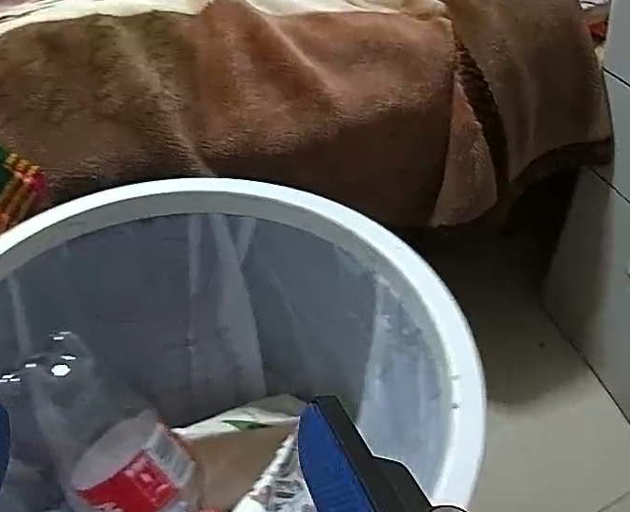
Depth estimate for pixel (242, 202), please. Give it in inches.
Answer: Roughly 11.2 in.
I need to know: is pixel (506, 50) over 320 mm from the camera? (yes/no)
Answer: yes
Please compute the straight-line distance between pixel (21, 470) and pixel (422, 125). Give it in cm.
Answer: I get 52.5 cm.
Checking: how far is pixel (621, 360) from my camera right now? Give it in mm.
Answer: About 754 mm from the camera.
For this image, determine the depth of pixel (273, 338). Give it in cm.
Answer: Close to 32.6 cm.
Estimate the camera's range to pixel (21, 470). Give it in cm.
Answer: Close to 26.1 cm.
